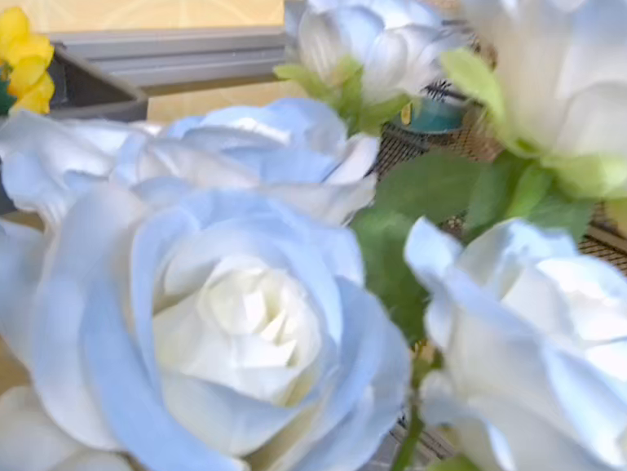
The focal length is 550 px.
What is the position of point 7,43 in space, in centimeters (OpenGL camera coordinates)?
(-13.5, 8.1, -26.0)

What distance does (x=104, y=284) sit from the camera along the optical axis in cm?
9.5

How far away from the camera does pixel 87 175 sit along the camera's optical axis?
0.180 metres

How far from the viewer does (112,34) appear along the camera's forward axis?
1.235 feet

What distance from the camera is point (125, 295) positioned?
94 millimetres

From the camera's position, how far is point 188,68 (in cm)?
39.9

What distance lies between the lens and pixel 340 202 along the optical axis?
0.140 metres

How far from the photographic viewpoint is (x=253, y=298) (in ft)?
0.325

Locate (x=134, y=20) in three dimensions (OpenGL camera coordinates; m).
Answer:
(-0.121, 0.139, -0.392)

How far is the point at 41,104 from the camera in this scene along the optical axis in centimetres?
26.1

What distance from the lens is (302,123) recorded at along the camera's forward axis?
0.531ft

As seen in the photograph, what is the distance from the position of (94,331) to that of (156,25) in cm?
35.5

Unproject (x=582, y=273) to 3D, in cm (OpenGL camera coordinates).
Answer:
(5.9, -0.8, -11.4)

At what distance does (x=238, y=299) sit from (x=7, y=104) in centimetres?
21.5
